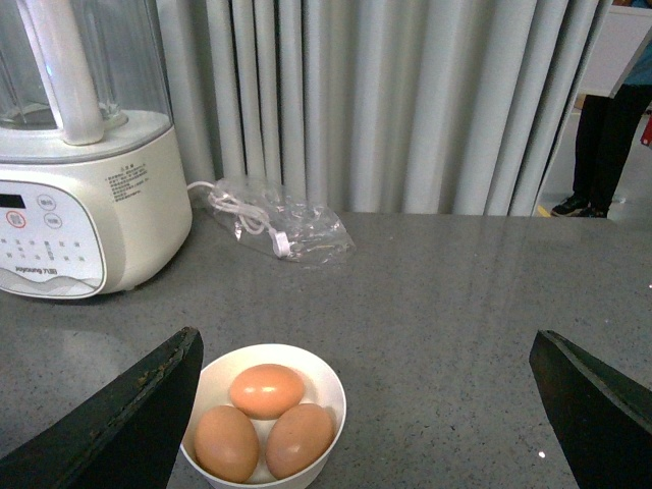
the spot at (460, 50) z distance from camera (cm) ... 54.0
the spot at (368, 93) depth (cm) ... 58.5
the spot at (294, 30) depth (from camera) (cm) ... 52.2
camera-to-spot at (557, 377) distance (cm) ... 8.9
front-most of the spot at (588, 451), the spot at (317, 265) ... spot at (588, 451)
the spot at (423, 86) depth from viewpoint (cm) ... 58.6
